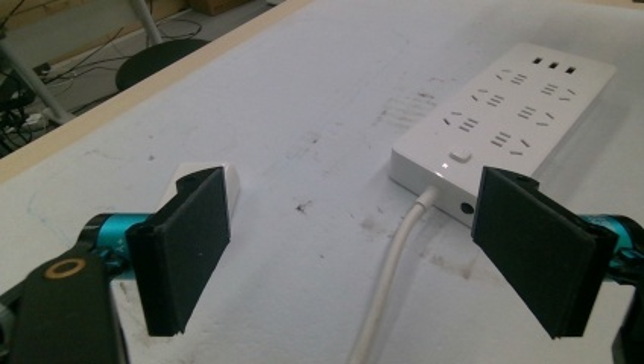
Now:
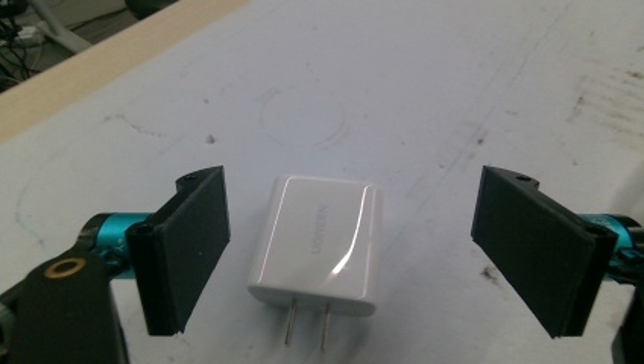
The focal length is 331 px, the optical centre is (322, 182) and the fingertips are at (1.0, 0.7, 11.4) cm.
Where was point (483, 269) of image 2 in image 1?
[297, 206]
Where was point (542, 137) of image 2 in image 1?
[354, 135]
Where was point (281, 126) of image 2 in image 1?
[196, 146]
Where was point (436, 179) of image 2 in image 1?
[282, 164]
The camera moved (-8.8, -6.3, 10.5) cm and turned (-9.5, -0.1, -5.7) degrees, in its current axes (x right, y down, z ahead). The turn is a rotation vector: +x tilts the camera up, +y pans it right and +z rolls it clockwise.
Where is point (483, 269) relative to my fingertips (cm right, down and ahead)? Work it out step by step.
Match in image 1: (297, 206)
Lens distortion: small
Corrected for the turn = (297, 206) rotated by (9.5, 0.1, 5.7) degrees = (298, 148)
Disparity in x = 298 − 483 = -185 px
Pixels from centre = 298 − 322 = -24 px
Depth = (focal length × move right − pixels from centre × move ahead) ÷ disparity = (331 × (-8.8) − (-24) × 10.5) ÷ (-185) = (-2912.8 − (-252)) ÷ (-185) = -2660.8 ÷ (-185) = 14.4 cm
Right of the camera = (x − centre x) × depth ÷ focal length = (483 − 322) × 14.4 ÷ 331 = 7.0 cm
Down from the camera = (y − centre y) × depth ÷ focal length = (269 − 182) × 14.4 ÷ 331 = 3.8 cm
Offset = (right, down, depth) − fingertips = (7.0, 3.8, 14.4) − (1.0, 0.7, 11.4) = (6.0, 3.1, 3.0) cm
If I closed now, would that point be between the fingertips? no
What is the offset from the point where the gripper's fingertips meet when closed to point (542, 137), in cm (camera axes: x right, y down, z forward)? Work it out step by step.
Match in image 1: (354, 135)
Lens distortion: small
Corrected for the turn = (354, 135) rotated by (9.5, 0.1, 5.7) degrees = (363, 81)
Disparity in x = 363 − 542 = -179 px
Pixels from centre = 363 − 322 = 41 px
Depth = (focal length × move right − pixels from centre × move ahead) ÷ disparity = (331 × (-8.8) − 41 × 10.5) ÷ (-179) = (-2912.8 − 430.5) ÷ (-179) = -3343.3 ÷ (-179) = 18.7 cm
Right of the camera ≈ 12.6 cm
Down from the camera ≈ -2.6 cm
Offset = (right, down, depth) − fingertips = (12.6, -2.6, 18.7) − (1.0, 0.7, 11.4) = (11.6, -3.3, 7.3) cm
If I closed now, would that point be between the fingertips? no
